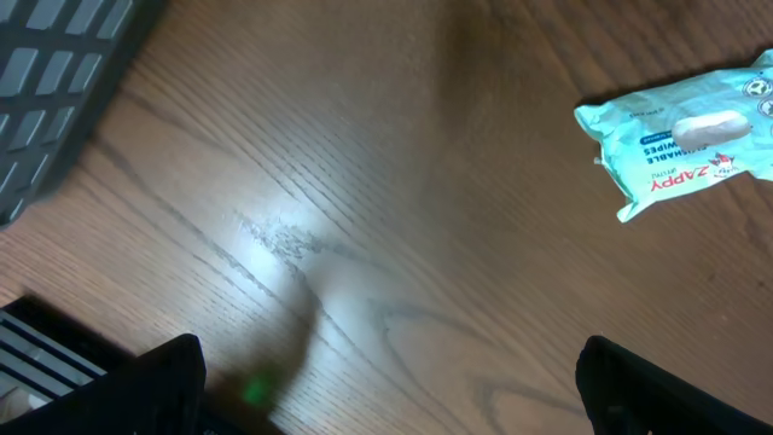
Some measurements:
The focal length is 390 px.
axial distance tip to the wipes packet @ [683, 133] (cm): 17
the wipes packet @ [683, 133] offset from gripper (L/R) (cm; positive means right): 18
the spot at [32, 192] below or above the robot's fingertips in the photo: above
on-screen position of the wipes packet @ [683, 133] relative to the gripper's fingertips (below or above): above
